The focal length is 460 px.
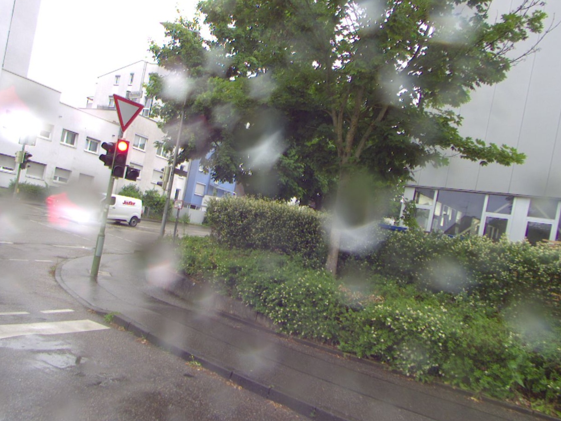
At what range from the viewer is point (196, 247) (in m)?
10.4

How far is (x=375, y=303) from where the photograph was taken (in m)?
6.63

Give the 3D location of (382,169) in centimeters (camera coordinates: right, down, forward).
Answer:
(184, -71, 875)

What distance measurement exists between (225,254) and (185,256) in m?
0.83

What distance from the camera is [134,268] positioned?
42.1 ft

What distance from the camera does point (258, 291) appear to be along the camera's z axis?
24.6 ft

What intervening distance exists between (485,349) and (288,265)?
371 cm

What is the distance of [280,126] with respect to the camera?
30.4 feet

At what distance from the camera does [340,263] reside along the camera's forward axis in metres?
9.10

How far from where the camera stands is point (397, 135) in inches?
315

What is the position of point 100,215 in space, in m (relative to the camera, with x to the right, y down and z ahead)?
(-10.85, 0.28, 26.43)

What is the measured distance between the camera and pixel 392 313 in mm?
6162

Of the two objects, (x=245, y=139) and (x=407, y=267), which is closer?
(x=407, y=267)

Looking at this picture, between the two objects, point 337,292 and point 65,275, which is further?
point 65,275

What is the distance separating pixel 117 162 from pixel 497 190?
1395 inches

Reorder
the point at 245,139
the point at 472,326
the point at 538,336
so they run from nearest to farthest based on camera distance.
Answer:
1. the point at 538,336
2. the point at 472,326
3. the point at 245,139

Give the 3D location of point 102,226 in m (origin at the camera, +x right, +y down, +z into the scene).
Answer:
(-10.39, 0.88, 25.52)

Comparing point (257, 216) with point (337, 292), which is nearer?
point (337, 292)

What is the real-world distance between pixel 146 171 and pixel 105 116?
21.7 ft

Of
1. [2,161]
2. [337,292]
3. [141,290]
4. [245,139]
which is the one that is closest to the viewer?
[337,292]

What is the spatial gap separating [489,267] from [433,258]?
0.89 metres

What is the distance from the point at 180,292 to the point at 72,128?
34.7 m

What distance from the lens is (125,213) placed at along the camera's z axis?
2993cm
